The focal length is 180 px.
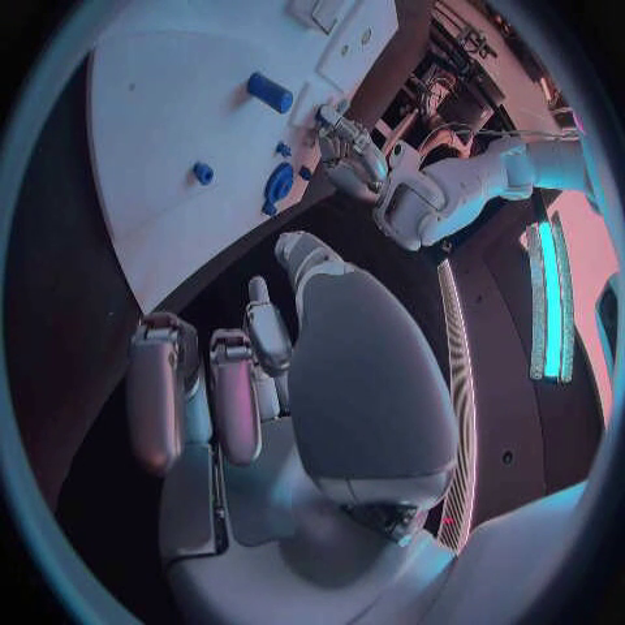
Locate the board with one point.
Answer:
(169, 78)

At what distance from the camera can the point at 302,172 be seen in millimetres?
311
